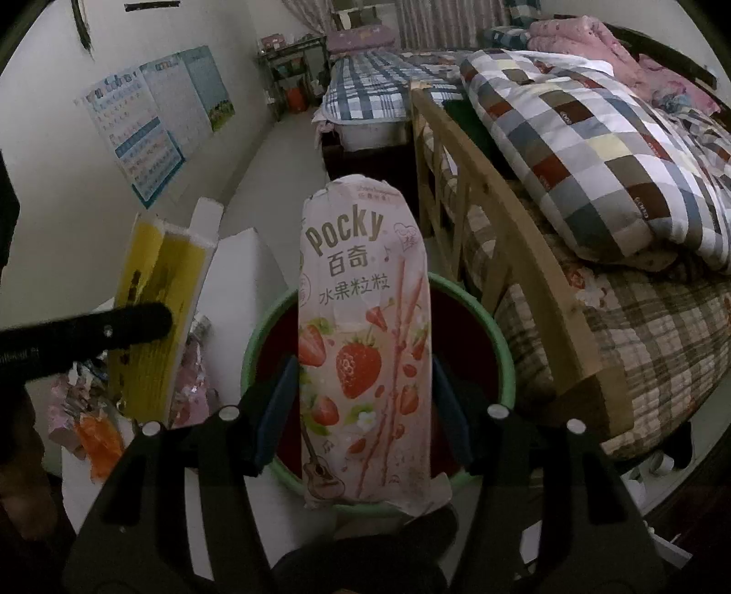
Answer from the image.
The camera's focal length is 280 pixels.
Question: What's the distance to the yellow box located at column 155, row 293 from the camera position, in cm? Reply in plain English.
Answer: The z-distance from the camera to the yellow box located at column 155, row 293 is 11.3 centimetres.

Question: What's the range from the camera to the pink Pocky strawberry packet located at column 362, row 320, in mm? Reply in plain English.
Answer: Relative to the camera, the pink Pocky strawberry packet located at column 362, row 320 sits at a depth of 115 millimetres.

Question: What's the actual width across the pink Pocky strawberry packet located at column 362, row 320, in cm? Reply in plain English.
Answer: The estimated width of the pink Pocky strawberry packet located at column 362, row 320 is 5.8 centimetres.

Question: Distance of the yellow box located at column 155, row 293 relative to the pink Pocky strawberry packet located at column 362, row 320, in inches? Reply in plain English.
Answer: The direct distance between the pink Pocky strawberry packet located at column 362, row 320 and the yellow box located at column 155, row 293 works out to 4.1 inches.

